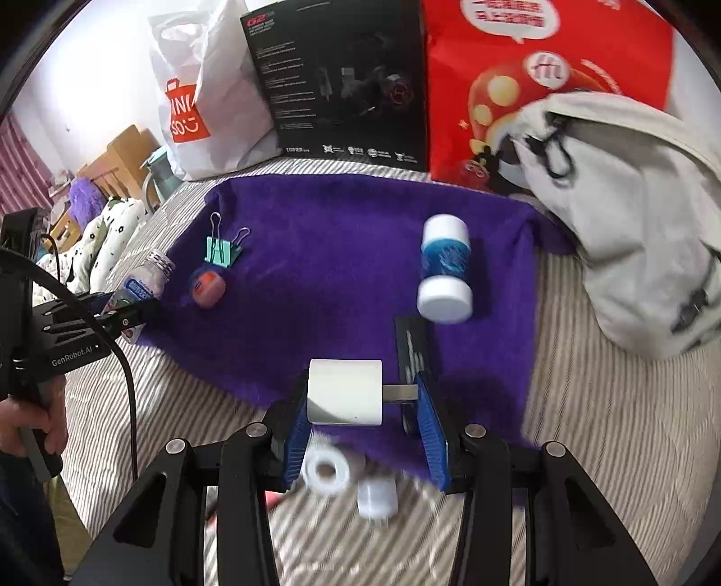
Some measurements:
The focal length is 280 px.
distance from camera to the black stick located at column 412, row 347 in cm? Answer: 17.6
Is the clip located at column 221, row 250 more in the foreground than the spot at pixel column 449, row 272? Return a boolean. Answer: False
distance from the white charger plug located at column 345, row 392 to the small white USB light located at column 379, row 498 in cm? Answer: 8.1
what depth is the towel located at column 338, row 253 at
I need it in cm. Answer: 23.9
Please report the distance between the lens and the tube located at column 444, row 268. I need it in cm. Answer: 17.4
